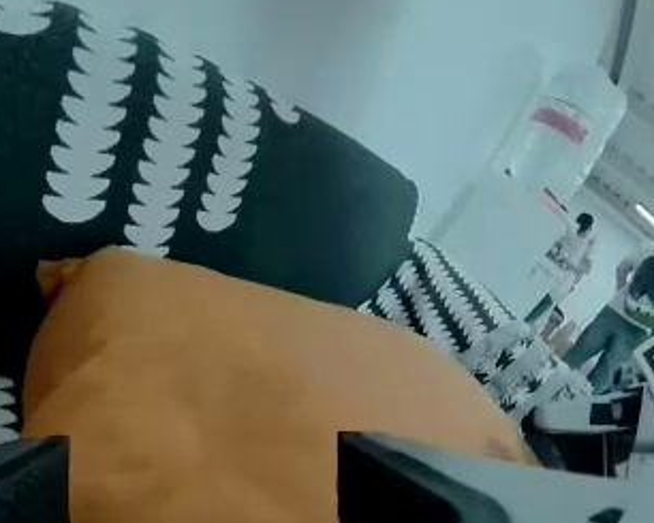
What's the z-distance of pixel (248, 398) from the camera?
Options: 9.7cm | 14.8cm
14.8cm
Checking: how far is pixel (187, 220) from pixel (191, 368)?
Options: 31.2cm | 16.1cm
16.1cm
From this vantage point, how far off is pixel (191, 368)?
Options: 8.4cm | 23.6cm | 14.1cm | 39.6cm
14.1cm
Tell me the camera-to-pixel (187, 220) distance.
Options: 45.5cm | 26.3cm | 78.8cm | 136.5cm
26.3cm
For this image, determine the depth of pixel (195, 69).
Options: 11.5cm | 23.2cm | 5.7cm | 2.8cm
23.2cm
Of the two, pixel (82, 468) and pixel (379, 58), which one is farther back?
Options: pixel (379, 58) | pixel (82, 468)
pixel (379, 58)
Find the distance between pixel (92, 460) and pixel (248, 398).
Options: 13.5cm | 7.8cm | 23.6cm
7.8cm
